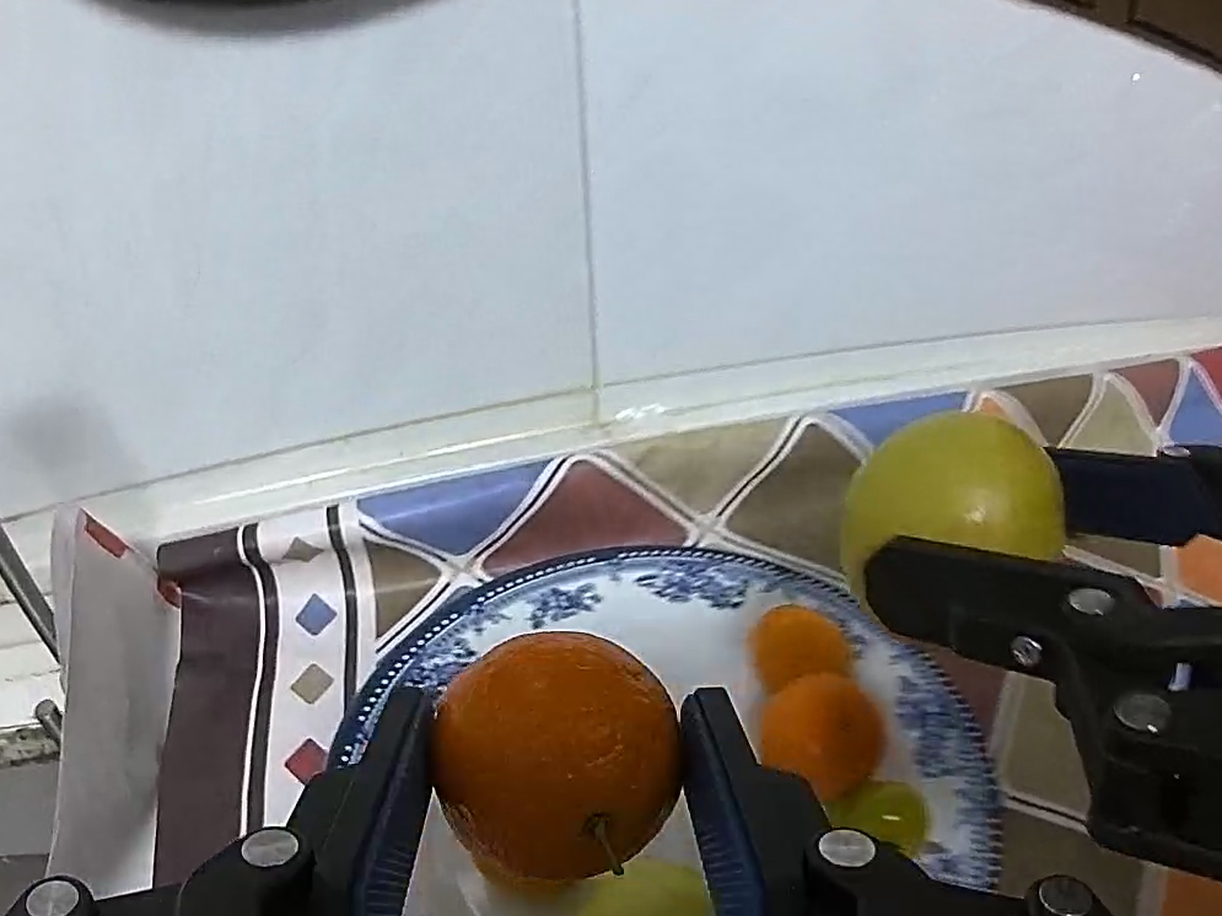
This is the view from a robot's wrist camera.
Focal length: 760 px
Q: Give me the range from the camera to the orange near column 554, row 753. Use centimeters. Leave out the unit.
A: 10
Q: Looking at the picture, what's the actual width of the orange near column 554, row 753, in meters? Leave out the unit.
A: 0.04
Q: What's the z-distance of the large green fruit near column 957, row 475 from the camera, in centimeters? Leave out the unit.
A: 13
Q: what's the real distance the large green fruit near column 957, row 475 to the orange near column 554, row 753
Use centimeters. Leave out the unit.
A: 9
